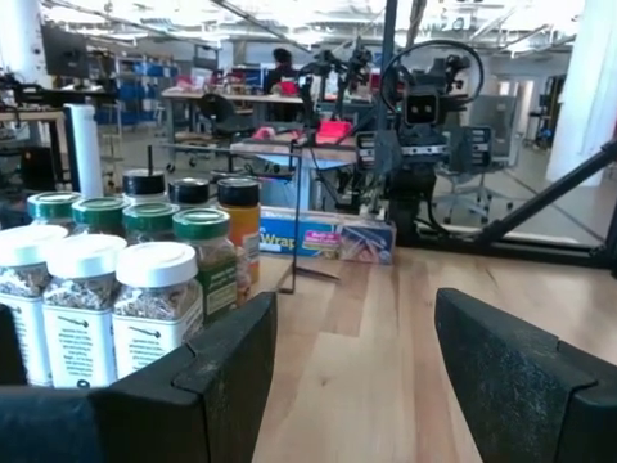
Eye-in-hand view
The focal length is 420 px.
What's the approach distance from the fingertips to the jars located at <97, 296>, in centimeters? 12 centimeters
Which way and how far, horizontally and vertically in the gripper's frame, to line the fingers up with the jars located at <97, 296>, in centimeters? 14 centimeters left and 6 centimeters down
